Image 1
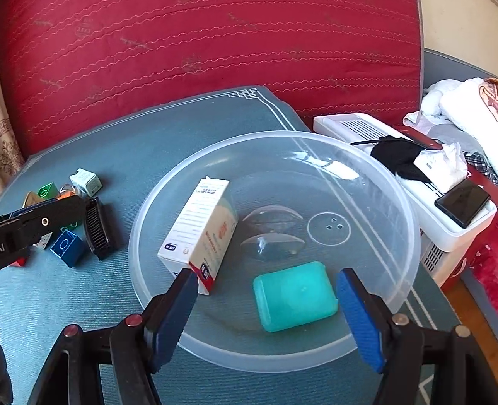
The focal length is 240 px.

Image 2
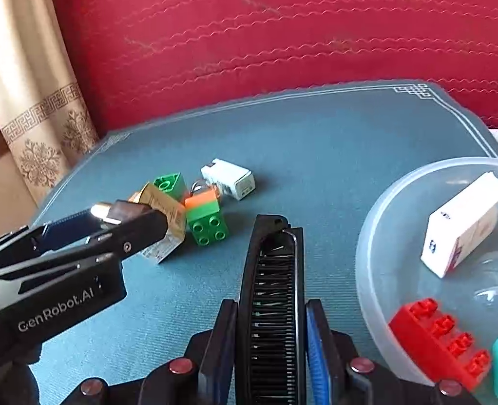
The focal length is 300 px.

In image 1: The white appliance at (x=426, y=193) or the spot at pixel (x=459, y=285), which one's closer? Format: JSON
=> {"value": "white appliance at (x=426, y=193)"}
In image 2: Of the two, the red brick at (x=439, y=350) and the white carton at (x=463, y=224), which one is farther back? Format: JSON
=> {"value": "white carton"}
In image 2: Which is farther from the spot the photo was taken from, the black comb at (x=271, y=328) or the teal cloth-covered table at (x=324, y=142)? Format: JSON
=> {"value": "teal cloth-covered table"}
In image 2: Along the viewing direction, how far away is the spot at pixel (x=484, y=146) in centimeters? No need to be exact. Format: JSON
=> {"value_cm": 29}
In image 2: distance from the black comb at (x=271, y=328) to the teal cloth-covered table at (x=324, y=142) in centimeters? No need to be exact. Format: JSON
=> {"value_cm": 31}
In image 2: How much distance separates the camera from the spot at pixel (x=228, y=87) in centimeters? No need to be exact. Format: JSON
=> {"value_cm": 67}
